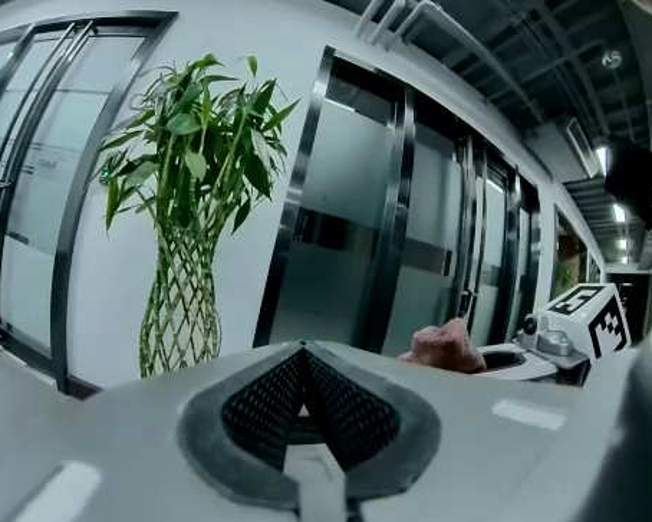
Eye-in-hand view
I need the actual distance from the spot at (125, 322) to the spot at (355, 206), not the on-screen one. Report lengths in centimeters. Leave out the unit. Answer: 150.1
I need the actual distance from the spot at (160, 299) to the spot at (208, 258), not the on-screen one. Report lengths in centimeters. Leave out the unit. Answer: 20.9
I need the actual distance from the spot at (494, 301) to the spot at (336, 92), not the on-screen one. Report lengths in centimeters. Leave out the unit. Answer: 233.1
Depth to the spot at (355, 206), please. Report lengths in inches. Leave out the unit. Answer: 52.7
